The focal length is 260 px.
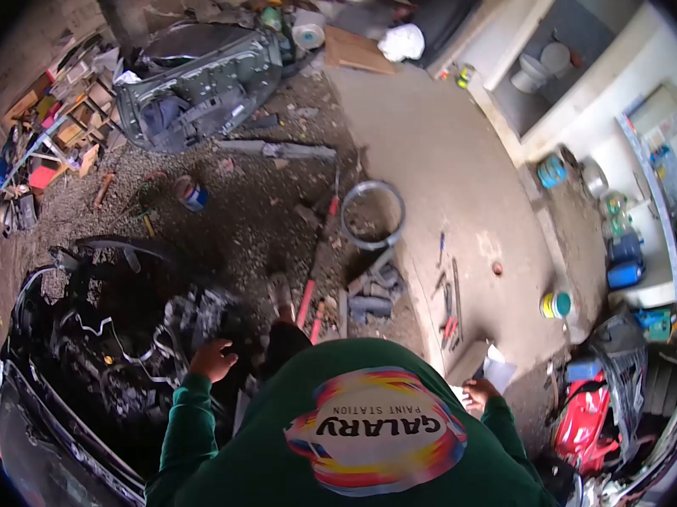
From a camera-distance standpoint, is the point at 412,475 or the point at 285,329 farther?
the point at 285,329

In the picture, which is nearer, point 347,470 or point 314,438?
point 347,470

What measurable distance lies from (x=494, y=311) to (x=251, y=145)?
77.31 inches

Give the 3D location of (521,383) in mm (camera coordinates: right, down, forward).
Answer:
(1295, 918, 1329)

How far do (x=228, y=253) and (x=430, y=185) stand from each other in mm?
1316

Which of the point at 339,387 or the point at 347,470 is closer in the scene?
the point at 347,470

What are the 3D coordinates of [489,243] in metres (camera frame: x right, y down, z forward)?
(0.996, -0.066, 1.510)

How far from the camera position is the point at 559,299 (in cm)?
123.1

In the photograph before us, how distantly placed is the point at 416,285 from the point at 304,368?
3.855 ft

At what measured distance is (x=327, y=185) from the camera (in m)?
1.60

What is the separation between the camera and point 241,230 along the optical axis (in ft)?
4.87

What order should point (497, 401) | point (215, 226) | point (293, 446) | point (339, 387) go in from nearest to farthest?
point (293, 446) → point (339, 387) → point (497, 401) → point (215, 226)

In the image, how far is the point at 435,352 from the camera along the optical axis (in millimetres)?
1315

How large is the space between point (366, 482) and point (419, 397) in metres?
0.13

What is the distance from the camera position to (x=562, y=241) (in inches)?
55.59

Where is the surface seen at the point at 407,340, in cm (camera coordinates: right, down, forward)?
(39.3, 49.5, 138.5)

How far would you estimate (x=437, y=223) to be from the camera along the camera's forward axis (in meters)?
1.52

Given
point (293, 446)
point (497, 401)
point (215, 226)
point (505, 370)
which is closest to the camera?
point (293, 446)

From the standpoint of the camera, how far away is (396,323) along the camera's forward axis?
55.61 inches

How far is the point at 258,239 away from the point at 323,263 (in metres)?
0.42

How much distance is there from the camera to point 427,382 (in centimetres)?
29.0

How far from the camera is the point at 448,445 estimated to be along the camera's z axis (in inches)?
7.12

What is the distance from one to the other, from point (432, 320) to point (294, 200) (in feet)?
3.52
